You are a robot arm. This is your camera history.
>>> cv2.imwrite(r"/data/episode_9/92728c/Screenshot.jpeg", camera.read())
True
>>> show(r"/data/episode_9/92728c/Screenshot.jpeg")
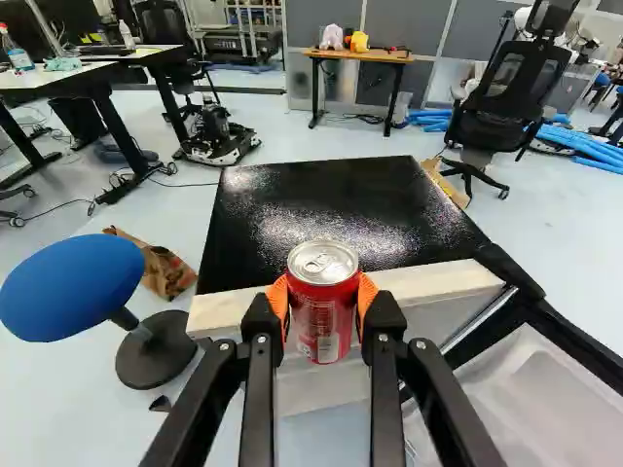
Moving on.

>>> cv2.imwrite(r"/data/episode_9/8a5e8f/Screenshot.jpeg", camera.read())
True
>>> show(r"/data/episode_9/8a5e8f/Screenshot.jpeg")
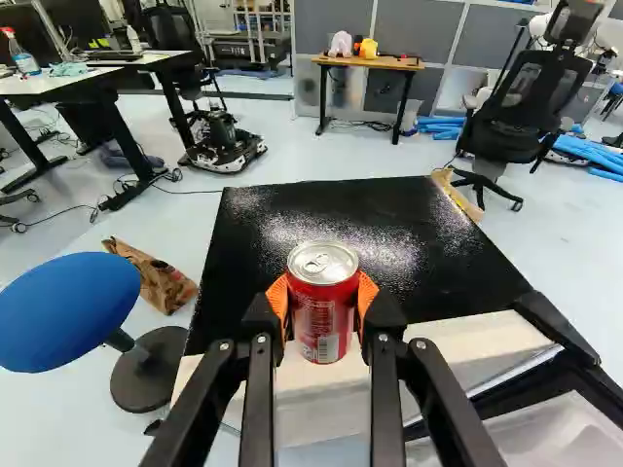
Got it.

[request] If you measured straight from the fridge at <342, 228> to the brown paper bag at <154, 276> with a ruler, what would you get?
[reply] 0.96 m
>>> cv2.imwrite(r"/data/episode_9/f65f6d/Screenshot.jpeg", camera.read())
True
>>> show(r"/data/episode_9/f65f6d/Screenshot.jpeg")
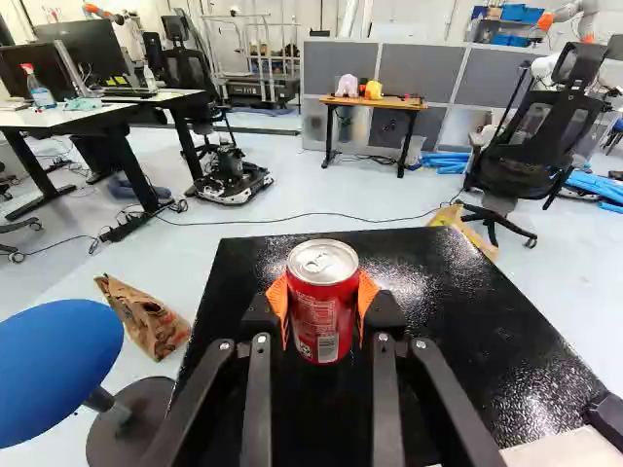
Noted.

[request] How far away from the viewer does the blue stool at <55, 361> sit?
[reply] 0.42 m
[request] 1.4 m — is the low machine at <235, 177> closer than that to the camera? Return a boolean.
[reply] false
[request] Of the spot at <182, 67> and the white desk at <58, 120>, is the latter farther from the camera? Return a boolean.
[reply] false
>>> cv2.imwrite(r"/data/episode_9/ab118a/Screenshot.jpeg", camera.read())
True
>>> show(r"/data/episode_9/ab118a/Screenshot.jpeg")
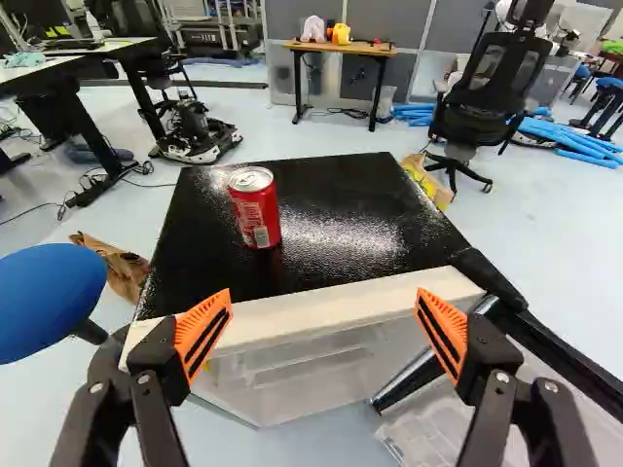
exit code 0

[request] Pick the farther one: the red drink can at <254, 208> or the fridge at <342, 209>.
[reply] the fridge
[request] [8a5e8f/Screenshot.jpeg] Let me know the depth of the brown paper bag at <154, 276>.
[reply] 0.99 m
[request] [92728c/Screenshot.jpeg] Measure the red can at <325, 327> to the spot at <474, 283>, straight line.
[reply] 0.26 m
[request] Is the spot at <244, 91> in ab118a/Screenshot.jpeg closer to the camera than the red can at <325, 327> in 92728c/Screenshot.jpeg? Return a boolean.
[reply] false
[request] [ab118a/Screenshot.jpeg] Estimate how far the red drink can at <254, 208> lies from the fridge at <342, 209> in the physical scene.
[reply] 0.17 m
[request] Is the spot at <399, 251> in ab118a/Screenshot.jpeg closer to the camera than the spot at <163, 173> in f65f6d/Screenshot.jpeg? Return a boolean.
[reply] true
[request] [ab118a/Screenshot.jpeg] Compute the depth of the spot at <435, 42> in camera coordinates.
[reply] 2.40 m
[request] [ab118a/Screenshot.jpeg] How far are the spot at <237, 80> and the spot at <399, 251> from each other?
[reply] 4.36 m
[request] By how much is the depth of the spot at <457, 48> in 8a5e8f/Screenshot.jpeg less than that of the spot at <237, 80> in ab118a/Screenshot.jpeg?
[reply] 1.25 m
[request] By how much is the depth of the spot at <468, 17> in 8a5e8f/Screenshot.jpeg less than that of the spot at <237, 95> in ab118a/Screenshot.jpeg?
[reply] 1.05 m
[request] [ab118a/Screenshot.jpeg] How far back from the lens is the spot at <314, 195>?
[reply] 0.44 m
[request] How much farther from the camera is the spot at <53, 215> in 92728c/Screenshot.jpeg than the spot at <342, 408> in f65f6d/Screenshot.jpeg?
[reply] 1.38 m
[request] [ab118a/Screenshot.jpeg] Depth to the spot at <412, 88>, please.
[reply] 2.72 m
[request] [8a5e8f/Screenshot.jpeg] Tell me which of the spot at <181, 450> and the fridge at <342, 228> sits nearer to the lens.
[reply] the spot at <181, 450>
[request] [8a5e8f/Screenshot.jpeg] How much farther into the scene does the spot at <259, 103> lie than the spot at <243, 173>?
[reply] 1.35 m
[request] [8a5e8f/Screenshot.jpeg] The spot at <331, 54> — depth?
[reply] 2.24 m
